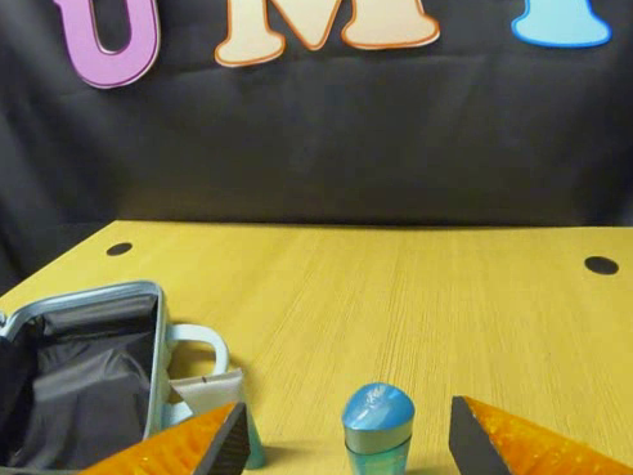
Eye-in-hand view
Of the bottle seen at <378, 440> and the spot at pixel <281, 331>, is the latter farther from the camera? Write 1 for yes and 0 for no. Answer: 1
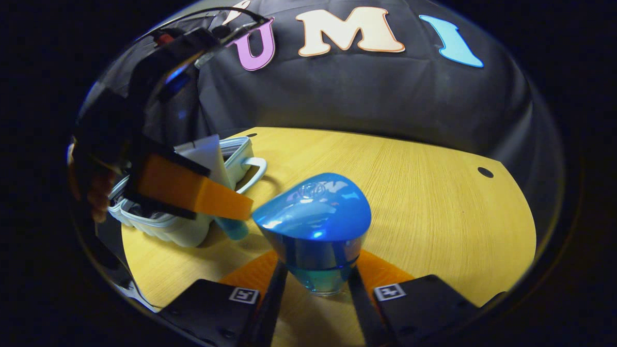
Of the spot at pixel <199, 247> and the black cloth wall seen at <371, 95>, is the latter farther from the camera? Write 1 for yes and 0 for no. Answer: 1
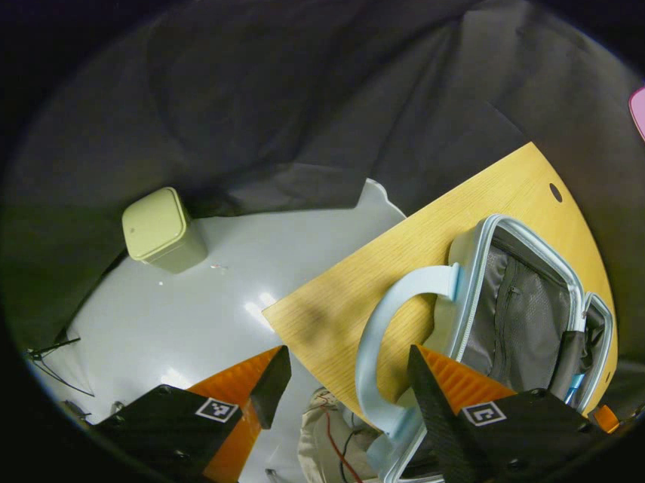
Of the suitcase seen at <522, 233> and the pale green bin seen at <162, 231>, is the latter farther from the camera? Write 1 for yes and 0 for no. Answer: 1
